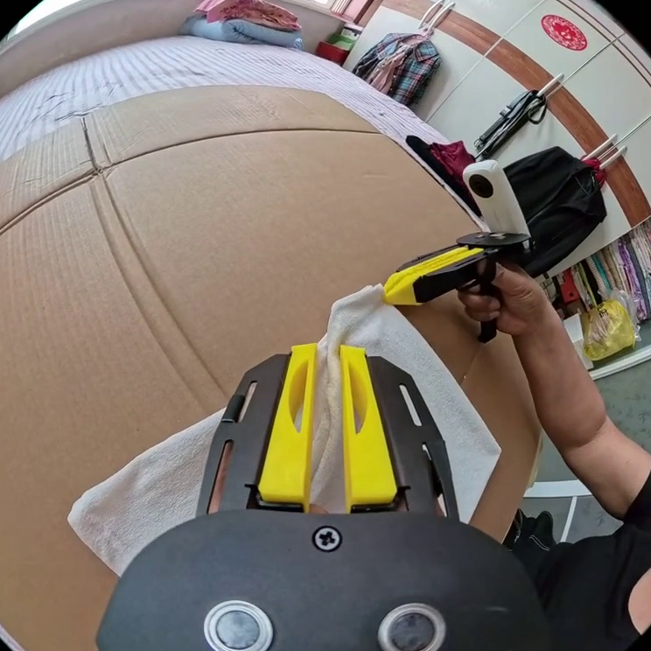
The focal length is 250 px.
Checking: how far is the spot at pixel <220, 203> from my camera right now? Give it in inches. Approximately 12.1 inches.
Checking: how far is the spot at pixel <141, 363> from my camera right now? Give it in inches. Approximately 7.6 inches.
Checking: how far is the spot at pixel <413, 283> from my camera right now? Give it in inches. Approximately 11.3 inches.
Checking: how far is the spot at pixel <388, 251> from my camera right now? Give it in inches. Approximately 16.1 inches.
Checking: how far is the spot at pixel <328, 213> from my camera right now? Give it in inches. Approximately 15.2 inches.
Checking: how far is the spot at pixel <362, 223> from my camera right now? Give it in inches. Approximately 16.2 inches.
